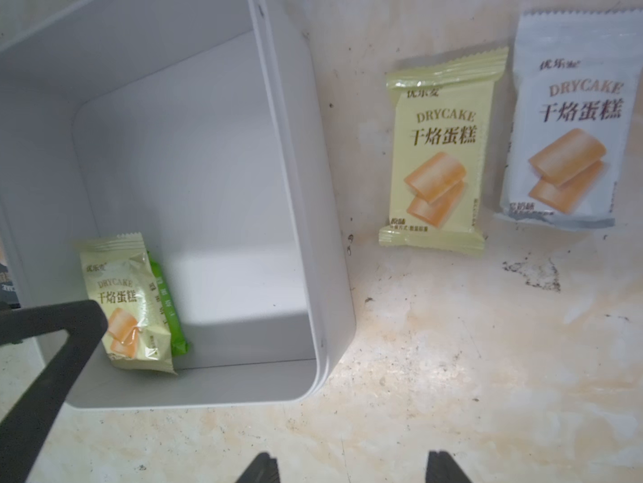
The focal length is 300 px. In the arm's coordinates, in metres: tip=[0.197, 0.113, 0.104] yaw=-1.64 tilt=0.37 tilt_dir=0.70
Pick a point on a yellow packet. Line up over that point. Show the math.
Yellow packet: at (442, 96)
Spot straight below the gripper: (397, 338)
Offset right in the image ≈ 0.019 m
Offset up in the image ≈ 0.121 m
Image right, in the arm's axes = (cos(yaw), sin(yaw)) = (cos(-1.64), sin(-1.64)) = (-0.069, -0.998)
Image up, in the arm's axes = (-sin(yaw), cos(yaw)) = (0.998, -0.069)
Move = offset right · image right + offset up · image up = 0.019 · (-0.069, -0.998) + 0.121 · (0.998, -0.069) = (0.119, -0.027) m
Goal = tip + move = (0.197, 0.113) + (0.119, -0.027) = (0.316, 0.086) m
Length of the move = √(0.119² + (-0.027)²) = 0.122 m
Already lined up (within 0.02 m)? 0.122 ≥ 0.02, so no
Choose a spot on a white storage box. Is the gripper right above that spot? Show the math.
White storage box: at (143, 116)
Spot straight below the gripper: (397, 338)
Offset right in the image ≈ -0.165 m
Offset up in the image ≈ 0.126 m
Image right, in the arm's axes = (cos(yaw), sin(yaw)) = (cos(-1.64), sin(-1.64)) = (-0.069, -0.998)
Image up, in the arm's axes = (-sin(yaw), cos(yaw)) = (0.998, -0.069)
Move = offset right · image right + offset up · image up = -0.165 · (-0.069, -0.998) + 0.126 · (0.998, -0.069) = (0.137, 0.156) m
Goal = tip + move = (0.197, 0.113) + (0.137, 0.156) = (0.334, 0.269) m
Length of the move = √(0.137² + 0.156²) = 0.208 m
Lined up (within 0.02 m)? 0.208 ≥ 0.02, so no
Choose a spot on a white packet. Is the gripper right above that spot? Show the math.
White packet: at (582, 53)
Spot straight below the gripper: (397, 338)
Offset right in the image ≈ 0.076 m
Offset up in the image ≈ 0.133 m
Image right, in the arm's axes = (cos(yaw), sin(yaw)) = (cos(-1.64), sin(-1.64)) = (-0.069, -0.998)
Image up, in the arm's axes = (-sin(yaw), cos(yaw)) = (0.998, -0.069)
Move = offset right · image right + offset up · image up = 0.076 · (-0.069, -0.998) + 0.133 · (0.998, -0.069) = (0.127, -0.085) m
Goal = tip + move = (0.197, 0.113) + (0.127, -0.085) = (0.324, 0.028) m
Length of the move = √(0.127² + (-0.085)²) = 0.153 m
Lined up (within 0.02 m)? 0.153 ≥ 0.02, so no
